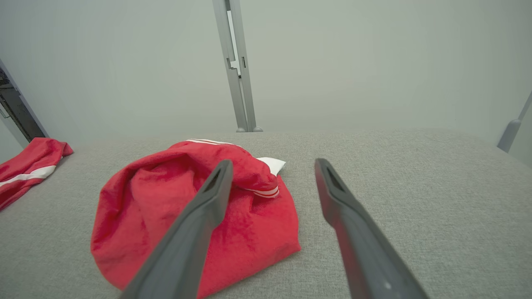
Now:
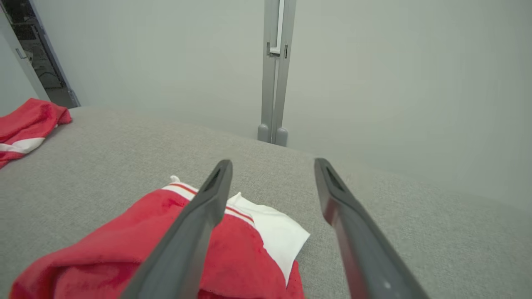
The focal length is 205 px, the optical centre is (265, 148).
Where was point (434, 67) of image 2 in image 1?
[358, 48]
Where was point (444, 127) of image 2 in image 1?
[381, 92]
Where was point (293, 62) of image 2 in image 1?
[253, 68]
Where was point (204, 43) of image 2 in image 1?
[174, 71]
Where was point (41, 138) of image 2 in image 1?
[53, 166]
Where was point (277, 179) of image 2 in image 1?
[258, 146]
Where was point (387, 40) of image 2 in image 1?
[318, 36]
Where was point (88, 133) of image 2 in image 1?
[93, 155]
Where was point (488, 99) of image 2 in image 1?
[405, 62]
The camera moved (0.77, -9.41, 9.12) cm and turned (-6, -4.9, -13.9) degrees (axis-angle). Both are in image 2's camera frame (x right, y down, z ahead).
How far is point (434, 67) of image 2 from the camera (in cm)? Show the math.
In image 1: (358, 48)
Lens distortion: too large to triangulate
Estimated depth ≈ 47.7 cm
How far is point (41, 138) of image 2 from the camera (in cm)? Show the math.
In image 1: (53, 166)
Lens distortion: too large to triangulate
Estimated depth ≈ 35.6 cm
